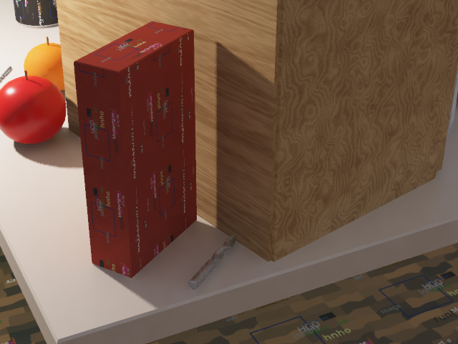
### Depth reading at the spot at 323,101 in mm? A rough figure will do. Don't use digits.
Six hundred fifty millimetres.

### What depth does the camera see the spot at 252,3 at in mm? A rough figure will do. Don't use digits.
Six hundred millimetres.

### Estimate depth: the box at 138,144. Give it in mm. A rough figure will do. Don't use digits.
Six hundred twenty-six millimetres.

